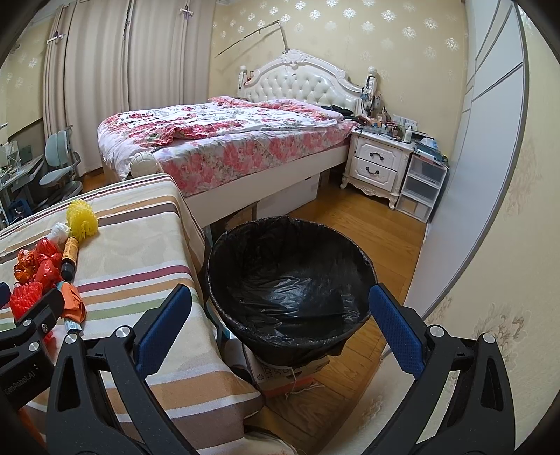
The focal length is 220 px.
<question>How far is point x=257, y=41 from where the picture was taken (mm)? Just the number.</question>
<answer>2134</answer>
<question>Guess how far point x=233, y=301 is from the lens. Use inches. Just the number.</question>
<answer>13.3</answer>
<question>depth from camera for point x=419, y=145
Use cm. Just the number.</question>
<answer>134.7</answer>
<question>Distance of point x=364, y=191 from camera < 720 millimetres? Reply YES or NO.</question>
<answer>NO</answer>
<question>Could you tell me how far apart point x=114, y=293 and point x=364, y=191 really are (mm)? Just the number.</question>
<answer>1894</answer>
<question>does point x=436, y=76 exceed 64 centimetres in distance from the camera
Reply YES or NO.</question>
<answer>YES</answer>
